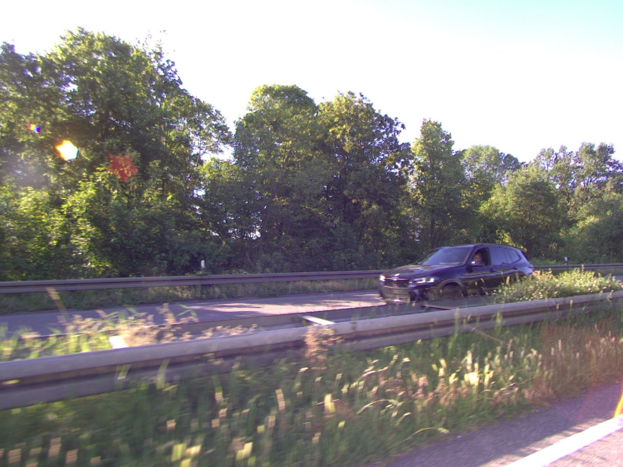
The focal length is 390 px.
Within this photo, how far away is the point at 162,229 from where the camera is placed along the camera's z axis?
1571cm

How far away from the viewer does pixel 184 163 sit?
127ft

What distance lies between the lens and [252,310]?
9.91 m

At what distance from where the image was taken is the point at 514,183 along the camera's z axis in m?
56.5

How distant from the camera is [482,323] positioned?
16.6 ft

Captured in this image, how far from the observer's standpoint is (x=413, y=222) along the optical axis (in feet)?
197

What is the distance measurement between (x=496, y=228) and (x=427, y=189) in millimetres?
43466

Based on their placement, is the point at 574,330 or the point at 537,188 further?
the point at 537,188

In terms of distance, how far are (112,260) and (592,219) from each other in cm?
4054

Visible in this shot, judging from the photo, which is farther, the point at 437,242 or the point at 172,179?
the point at 172,179

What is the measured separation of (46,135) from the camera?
22.0 metres

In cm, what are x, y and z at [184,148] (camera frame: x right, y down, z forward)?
(-1257, -801, 3803)

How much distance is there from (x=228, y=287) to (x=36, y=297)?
5597 mm

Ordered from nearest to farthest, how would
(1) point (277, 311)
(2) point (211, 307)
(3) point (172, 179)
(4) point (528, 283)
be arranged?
(4) point (528, 283)
(1) point (277, 311)
(2) point (211, 307)
(3) point (172, 179)

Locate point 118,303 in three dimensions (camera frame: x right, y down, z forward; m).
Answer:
(-5.67, 1.96, 11.18)

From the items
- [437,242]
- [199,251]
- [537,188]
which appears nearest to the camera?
[199,251]

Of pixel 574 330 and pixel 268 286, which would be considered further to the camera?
pixel 268 286

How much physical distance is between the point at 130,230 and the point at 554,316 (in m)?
13.7

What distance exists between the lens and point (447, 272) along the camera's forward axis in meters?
9.72

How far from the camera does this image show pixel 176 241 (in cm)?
1616

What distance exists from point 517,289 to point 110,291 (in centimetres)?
1069

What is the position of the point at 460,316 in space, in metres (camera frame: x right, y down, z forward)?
(1.81, 0.97, 4.91)

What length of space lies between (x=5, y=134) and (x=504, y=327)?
4723cm
